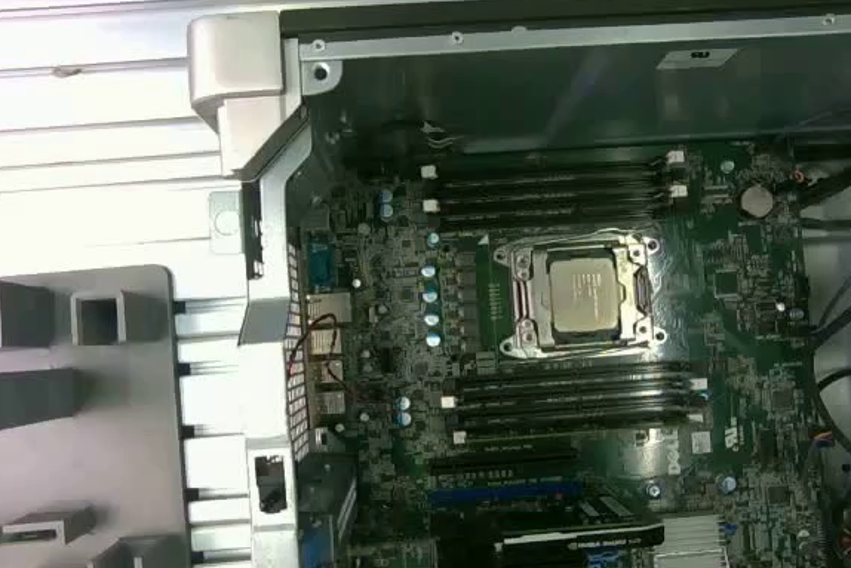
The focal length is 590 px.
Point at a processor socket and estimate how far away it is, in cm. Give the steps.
Location: (581, 301)
Edges: (513, 299), (649, 290)
Apparent size = sqrt((649 - 513)^2 + (299 - 290)^2) = 136 px
Physical size ≈ 8.3 cm
Distance from the camera = focal length * physical size / apparent size = 590 * 8.3 / 136 = 36.0 cm
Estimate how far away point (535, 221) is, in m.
0.358
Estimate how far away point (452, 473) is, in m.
0.352
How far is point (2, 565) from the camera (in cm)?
35.8
